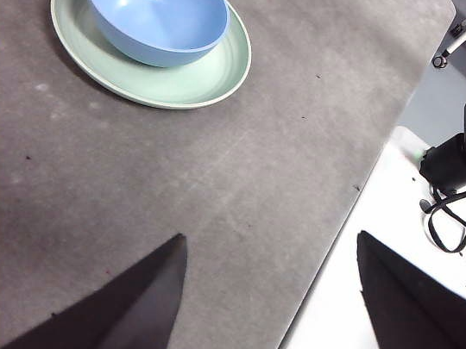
Q1. left or right of the jaws: the green plate located at (200, 84)
A1. The green plate located at (200, 84)? left.

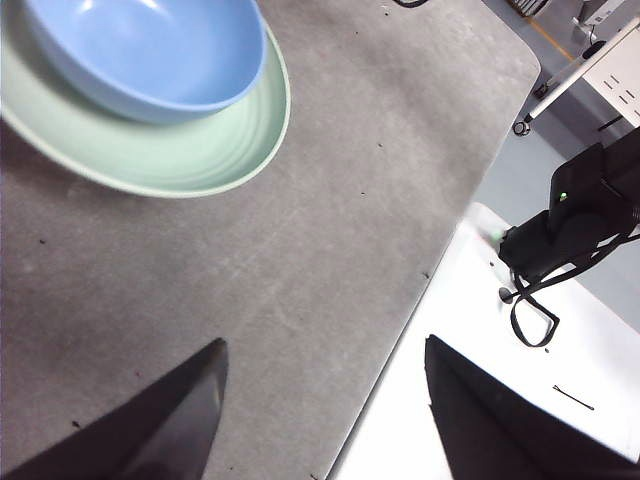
Q2. left or right of the jaws: the green plate located at (207, 155)
A2. The green plate located at (207, 155)? left.

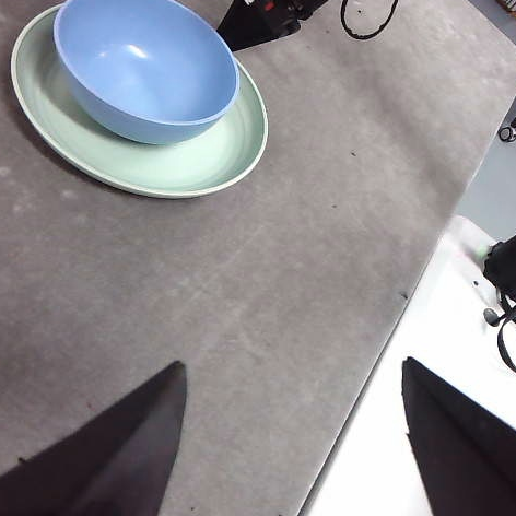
Q3. left or right of the jaws: the green plate located at (203, 165)
A3. The green plate located at (203, 165)? left.

